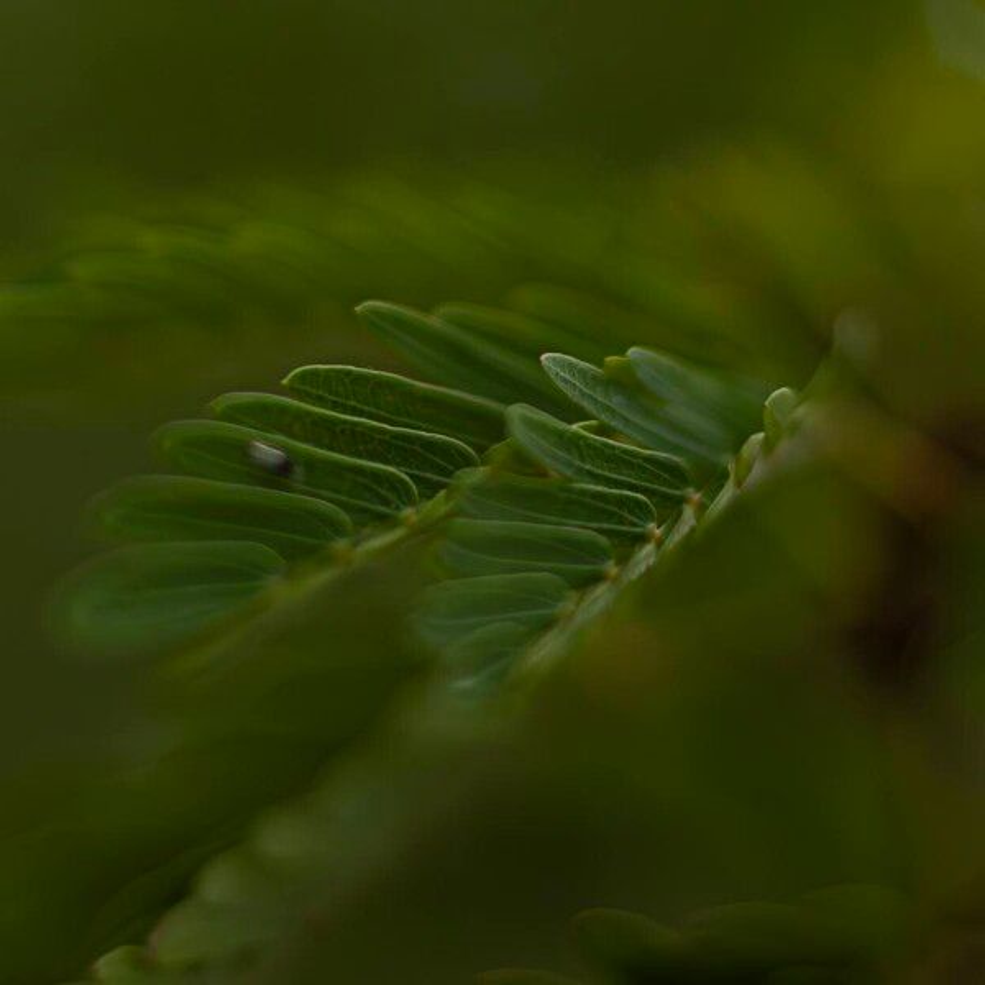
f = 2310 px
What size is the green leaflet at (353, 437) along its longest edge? ~0.4 inches.
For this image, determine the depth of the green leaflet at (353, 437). ~3.6 inches.
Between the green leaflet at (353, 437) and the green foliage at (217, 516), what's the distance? ~0.3 inches.
